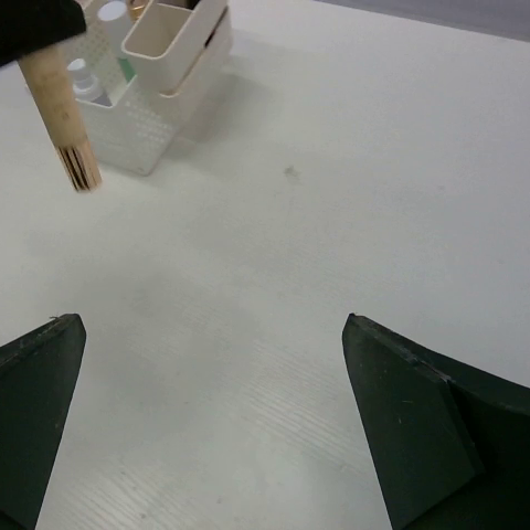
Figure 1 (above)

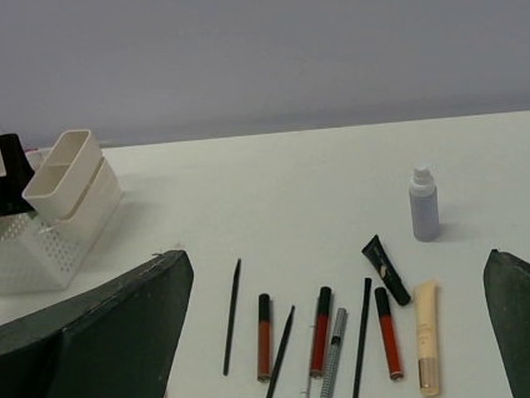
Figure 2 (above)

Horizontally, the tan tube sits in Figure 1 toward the left.
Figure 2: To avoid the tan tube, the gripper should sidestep left.
